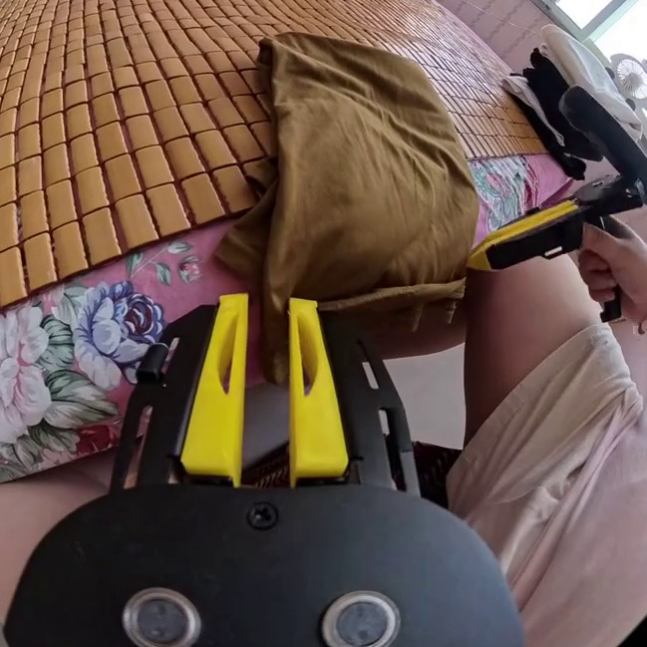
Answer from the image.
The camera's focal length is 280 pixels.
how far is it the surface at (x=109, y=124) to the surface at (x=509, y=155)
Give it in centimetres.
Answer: 67.8
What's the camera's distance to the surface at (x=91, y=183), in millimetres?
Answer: 159
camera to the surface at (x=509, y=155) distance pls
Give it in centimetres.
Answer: 45.2
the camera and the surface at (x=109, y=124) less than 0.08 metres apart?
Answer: No.
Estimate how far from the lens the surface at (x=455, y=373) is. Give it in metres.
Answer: 1.192
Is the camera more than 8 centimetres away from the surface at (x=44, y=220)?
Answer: Yes.
